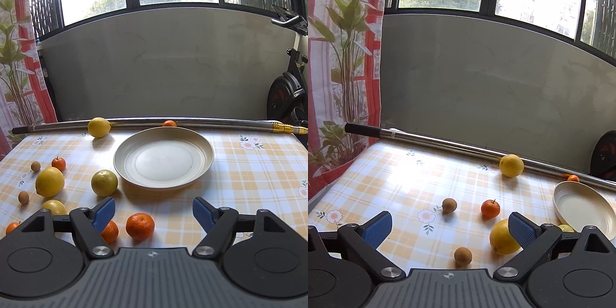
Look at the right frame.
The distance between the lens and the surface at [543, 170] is 20.0 inches.
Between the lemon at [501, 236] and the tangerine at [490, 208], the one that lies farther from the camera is the tangerine.
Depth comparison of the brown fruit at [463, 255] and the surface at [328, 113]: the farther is the surface at [328, 113].
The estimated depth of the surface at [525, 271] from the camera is 2.3 inches.
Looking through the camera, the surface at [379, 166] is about 16.6 inches away.
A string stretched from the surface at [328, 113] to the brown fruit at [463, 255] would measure 28.0 inches.
